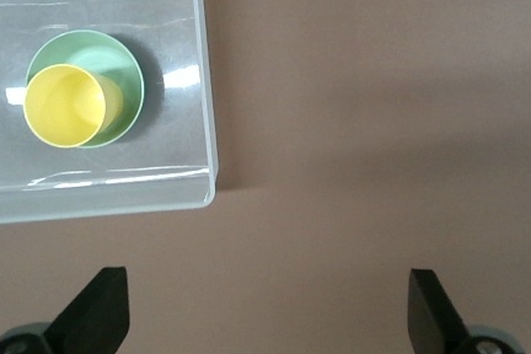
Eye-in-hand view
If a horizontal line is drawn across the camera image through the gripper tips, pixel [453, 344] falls below it.
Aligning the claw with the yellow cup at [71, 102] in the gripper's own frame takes 22.8 cm to the left and 4.8 cm up.
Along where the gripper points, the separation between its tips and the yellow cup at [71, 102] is 33.7 cm.
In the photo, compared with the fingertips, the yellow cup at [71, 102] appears higher.
